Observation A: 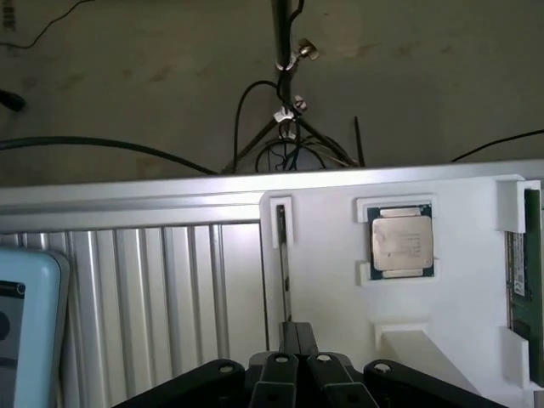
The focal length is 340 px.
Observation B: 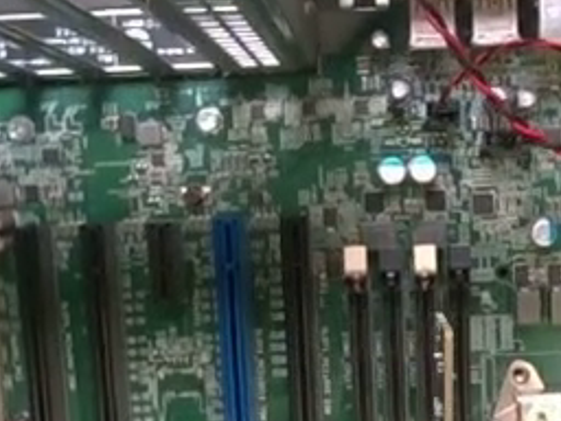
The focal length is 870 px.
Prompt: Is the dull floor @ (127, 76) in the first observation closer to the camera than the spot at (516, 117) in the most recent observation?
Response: No.

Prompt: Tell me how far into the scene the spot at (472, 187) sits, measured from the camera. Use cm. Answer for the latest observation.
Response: Roughly 26.5 cm.

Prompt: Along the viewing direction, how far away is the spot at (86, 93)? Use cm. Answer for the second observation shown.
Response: Roughly 27.9 cm.

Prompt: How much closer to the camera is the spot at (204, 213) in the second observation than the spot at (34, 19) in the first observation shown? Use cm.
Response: 85.6 cm.

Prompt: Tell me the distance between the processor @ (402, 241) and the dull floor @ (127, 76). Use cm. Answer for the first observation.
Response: Roughly 115.6 cm.

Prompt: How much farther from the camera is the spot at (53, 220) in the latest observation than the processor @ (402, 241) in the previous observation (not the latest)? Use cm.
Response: 4.4 cm.

